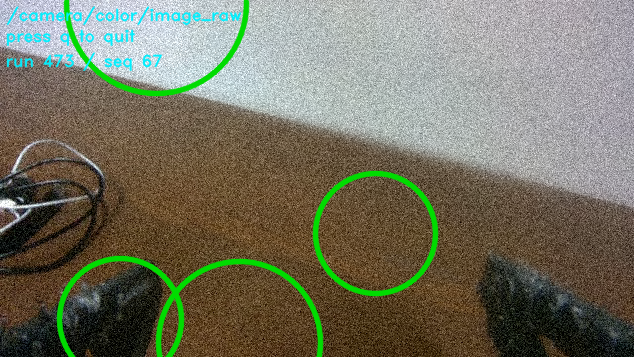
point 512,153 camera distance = 53 cm
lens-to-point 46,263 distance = 28 cm
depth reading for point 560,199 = 52 cm
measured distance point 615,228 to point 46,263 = 70 cm
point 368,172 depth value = 49 cm
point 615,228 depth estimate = 47 cm
